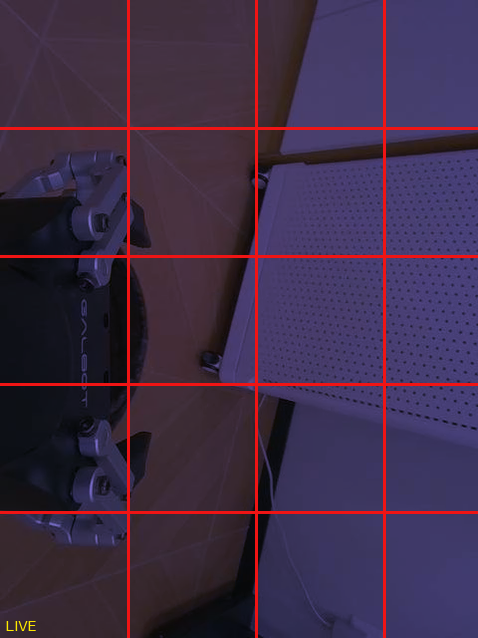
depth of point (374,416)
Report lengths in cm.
72.1 cm.
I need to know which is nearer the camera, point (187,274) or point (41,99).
Point (41,99).
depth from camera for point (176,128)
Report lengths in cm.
77.3 cm.
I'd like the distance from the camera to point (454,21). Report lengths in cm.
82.8 cm.
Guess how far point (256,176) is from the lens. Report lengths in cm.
99.4 cm.
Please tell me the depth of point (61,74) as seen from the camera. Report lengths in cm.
56.4 cm.
